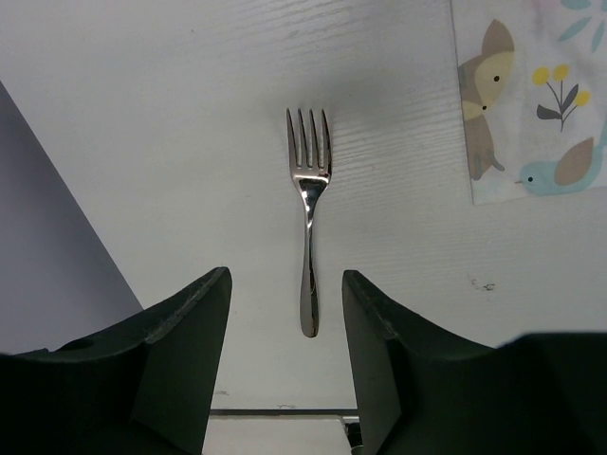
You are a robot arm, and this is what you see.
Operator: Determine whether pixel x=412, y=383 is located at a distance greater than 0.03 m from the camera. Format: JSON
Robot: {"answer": true}
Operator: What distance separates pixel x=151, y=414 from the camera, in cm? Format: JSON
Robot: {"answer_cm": 7.3}
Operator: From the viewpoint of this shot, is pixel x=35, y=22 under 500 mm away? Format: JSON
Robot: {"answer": true}
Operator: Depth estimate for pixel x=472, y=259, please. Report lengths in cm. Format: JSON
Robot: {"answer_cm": 24.4}
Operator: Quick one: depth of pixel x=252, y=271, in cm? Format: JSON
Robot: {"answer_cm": 28.5}
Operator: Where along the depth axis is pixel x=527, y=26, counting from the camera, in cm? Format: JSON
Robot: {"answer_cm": 17.3}
